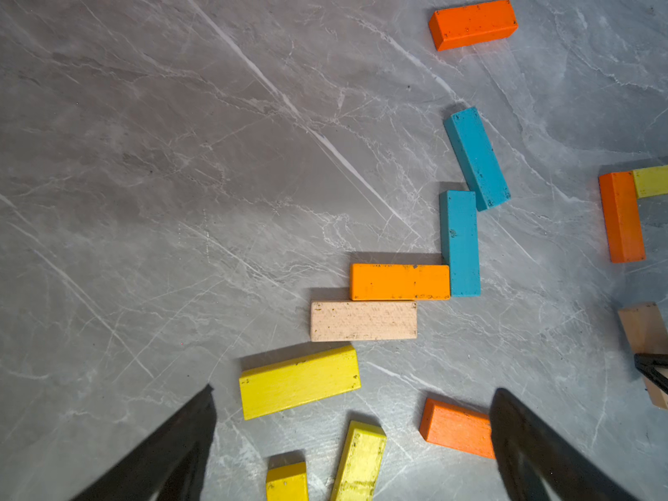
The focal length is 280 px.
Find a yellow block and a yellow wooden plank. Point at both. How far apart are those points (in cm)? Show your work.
Yellow block: pixel (279, 387), depth: about 20.8 cm
Yellow wooden plank: pixel (287, 481), depth: about 20.4 cm
Gap in the image plane: about 6.3 cm
Depth gap = 20.8 - 20.4 = 0.4 cm
Total distance = sqrt(gap in the image plane^2 + depth gap^2) = sqrt(6.3^2 + 0.4^2) = 6.3 cm
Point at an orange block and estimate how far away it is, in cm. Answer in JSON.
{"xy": [468, 25], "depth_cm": 27.2}
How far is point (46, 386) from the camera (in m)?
0.192
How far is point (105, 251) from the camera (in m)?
0.206
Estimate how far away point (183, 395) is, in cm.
20.8
